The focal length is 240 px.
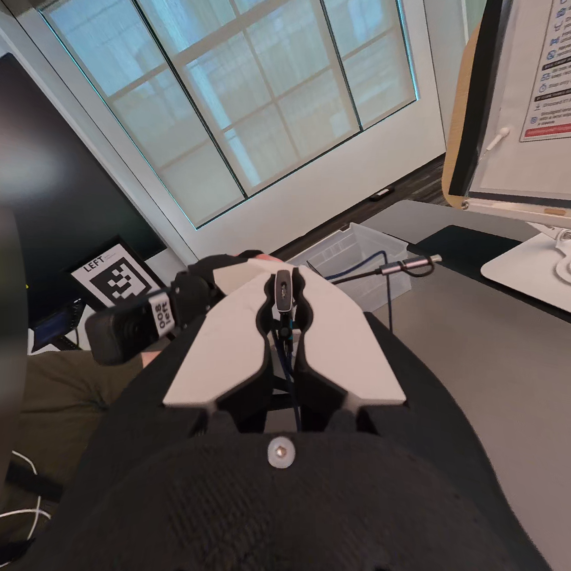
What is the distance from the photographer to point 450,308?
0.391 m

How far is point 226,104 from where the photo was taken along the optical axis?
8.090 ft

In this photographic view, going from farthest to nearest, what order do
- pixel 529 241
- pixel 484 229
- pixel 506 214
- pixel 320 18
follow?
pixel 320 18 > pixel 484 229 > pixel 529 241 > pixel 506 214

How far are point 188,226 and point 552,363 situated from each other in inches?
118.13

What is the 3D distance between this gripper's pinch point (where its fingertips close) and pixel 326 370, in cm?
8.1

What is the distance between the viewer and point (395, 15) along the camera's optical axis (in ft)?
8.002

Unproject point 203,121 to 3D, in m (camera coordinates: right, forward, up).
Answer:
(-0.848, 2.480, 1.701)

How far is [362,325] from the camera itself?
88mm

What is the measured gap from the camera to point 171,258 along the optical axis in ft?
8.448

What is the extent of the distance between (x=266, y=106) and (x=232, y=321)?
3.115m

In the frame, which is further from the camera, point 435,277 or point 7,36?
point 7,36

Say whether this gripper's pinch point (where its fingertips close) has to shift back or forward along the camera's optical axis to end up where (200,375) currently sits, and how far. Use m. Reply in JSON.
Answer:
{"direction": "back", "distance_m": 0.074}

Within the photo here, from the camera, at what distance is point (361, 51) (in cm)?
250.9

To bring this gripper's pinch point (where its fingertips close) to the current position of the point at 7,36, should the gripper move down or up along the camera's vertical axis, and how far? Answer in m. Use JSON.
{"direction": "up", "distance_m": 1.726}

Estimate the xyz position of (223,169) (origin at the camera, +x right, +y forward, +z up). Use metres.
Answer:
(-0.697, 2.692, 1.305)

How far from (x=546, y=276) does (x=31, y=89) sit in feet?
6.023

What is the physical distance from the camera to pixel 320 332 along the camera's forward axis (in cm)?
8.6

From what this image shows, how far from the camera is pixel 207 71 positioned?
2.332 m

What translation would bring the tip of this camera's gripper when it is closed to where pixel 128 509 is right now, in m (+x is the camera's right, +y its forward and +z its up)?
(-0.027, -0.102, -0.047)

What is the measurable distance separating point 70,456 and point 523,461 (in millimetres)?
548

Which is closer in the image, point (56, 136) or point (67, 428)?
point (67, 428)

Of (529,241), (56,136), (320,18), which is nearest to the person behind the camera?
(529,241)

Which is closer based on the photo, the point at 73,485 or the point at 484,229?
the point at 73,485

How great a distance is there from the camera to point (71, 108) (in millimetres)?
2000

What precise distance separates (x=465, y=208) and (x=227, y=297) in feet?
1.289

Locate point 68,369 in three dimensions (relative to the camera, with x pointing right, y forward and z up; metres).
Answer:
(-0.352, 0.389, -0.136)

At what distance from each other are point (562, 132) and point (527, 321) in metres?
0.222
